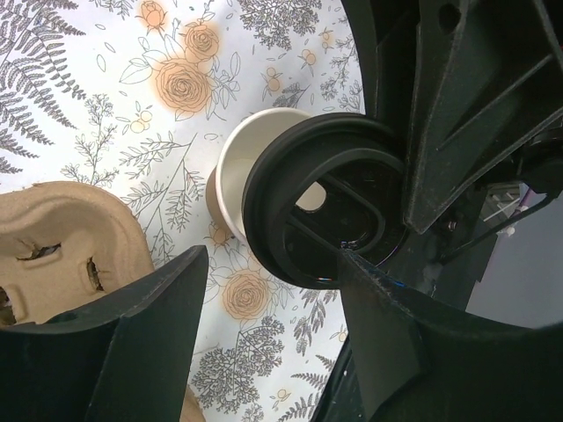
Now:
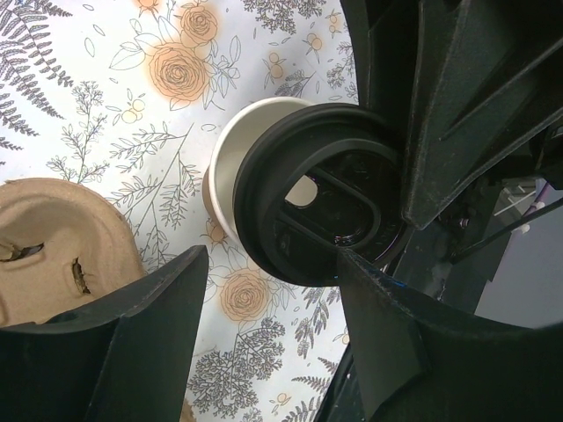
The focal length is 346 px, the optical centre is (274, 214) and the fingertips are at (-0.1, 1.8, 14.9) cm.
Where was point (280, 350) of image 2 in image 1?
[280, 347]
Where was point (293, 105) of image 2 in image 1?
[293, 116]
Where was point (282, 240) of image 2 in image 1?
[290, 243]
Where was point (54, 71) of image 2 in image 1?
[69, 85]
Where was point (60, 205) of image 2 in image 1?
[80, 206]
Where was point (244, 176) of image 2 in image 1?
[254, 181]
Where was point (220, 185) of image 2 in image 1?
[226, 190]
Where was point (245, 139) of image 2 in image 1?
[248, 146]
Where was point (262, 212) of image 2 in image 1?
[272, 216]
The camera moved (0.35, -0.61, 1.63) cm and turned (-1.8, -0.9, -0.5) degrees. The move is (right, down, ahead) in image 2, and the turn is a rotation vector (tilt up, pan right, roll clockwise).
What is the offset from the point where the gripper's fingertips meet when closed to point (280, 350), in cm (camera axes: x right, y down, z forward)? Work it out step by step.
Match in image 1: (280, 347)
Lens distortion: small
Corrected for the turn = (280, 347) rotated by (1.8, 0.9, 0.5) degrees = (284, 335)
Shift in y = 335 - 350 = -15 px
Pixels from centre = 335 - 214 = 121 px
Depth = (focal length * move down - pixels from centre * move ahead) / shift = (346 * (-0.61) - 121 * 1.63) / (-15) = (-211.06 - 197.23) / (-15) = -408.29 / (-15) = 27.2 cm
Right of the camera = (x - centre x) * depth / focal length = (280 - 274) * 27.2 / 346 = 0.5 cm
Down from the camera = (y - centre y) * depth / focal length = (350 - 214) * 27.2 / 346 = 10.7 cm
Offset = (right, down, depth) - fingertips = (0.5, 10.7, 27.2) - (-0.1, 1.8, 14.9) = (0.6, 8.9, 12.3) cm
Between the fingers? no
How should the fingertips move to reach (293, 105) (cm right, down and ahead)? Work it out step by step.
Match in image 1: (293, 116)
Lens distortion: small
Corrected for the turn = (293, 116) rotated by (1.8, 0.9, 0.5) degrees = (300, 104)
Shift in x = 300 - 293 = 7 px, too small to triangulate
Depth by eye ≈ 18.1 cm
Right of the camera = (x - centre x) * depth / focal length = (293 - 274) * 18.1 / 346 = 1.0 cm
Down from the camera = (y - centre y) * depth / focal length = (105 - 214) * 18.1 / 346 = -5.7 cm
Offset = (right, down, depth) - fingertips = (1.0, -5.7, 18.1) - (-0.1, 1.8, 14.9) = (1.1, -7.5, 3.2) cm
Between the fingers? no
